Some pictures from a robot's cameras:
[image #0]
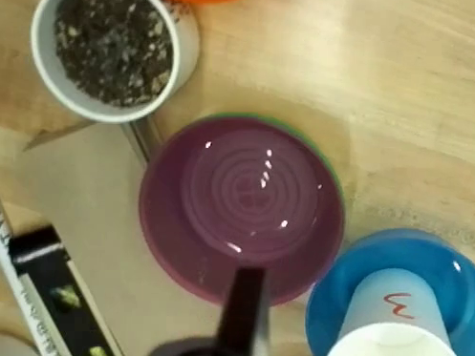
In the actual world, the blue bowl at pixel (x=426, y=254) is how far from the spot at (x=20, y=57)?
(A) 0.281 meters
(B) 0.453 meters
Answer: (A) 0.281 meters
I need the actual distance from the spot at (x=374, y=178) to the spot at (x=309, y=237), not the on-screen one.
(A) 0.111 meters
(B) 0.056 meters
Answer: (B) 0.056 meters
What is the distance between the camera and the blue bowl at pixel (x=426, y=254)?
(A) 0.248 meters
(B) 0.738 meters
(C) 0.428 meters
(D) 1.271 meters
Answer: (C) 0.428 meters
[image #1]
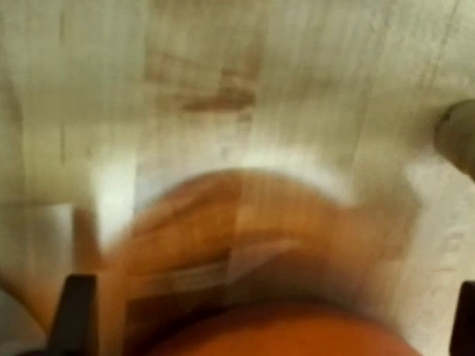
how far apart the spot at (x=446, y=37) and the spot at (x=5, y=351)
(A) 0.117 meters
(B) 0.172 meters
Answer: (A) 0.117 meters
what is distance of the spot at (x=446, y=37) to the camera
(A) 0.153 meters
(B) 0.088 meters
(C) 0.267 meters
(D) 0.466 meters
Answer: (A) 0.153 meters
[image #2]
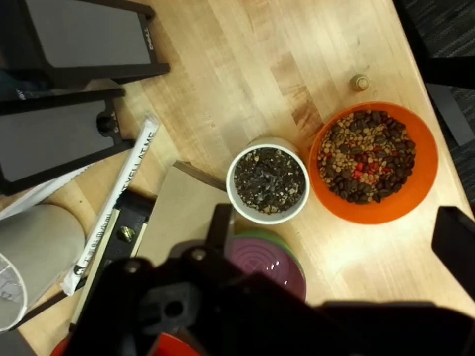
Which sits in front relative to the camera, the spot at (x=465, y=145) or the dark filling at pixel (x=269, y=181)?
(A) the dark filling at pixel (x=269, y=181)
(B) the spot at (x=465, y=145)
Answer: (A) the dark filling at pixel (x=269, y=181)
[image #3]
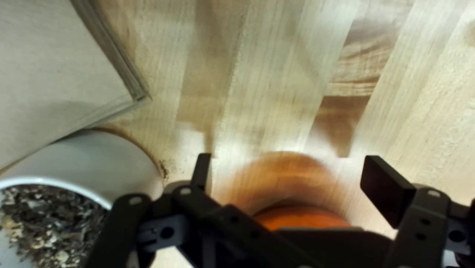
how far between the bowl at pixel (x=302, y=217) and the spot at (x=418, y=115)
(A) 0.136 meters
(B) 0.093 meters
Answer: (B) 0.093 meters
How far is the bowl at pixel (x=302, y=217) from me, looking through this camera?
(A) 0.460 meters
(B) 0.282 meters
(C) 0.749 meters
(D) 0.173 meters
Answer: (D) 0.173 meters
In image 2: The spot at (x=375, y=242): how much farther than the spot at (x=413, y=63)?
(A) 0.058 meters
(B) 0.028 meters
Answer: (A) 0.058 meters
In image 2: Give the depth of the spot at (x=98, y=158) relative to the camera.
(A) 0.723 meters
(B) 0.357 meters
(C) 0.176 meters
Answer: (B) 0.357 meters
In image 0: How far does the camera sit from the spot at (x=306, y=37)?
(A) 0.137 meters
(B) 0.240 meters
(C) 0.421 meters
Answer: (C) 0.421 meters
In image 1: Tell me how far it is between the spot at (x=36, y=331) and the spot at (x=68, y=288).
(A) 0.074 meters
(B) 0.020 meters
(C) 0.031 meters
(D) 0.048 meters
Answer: (C) 0.031 meters
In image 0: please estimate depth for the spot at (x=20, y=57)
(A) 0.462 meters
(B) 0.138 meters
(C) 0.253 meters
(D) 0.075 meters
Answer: (A) 0.462 meters
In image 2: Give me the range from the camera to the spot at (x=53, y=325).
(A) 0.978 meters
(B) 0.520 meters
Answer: (B) 0.520 meters
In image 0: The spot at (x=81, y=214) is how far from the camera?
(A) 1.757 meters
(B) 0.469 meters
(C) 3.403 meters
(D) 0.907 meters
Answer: (B) 0.469 meters
